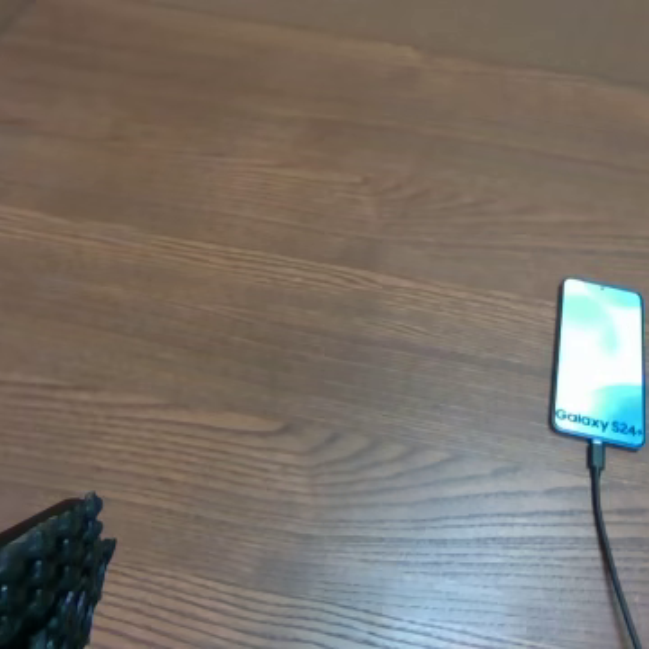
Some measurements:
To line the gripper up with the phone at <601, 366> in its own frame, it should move 18.4 centimetres to the right and 17.8 centimetres down.
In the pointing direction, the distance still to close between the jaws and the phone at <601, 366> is 36.0 centimetres.
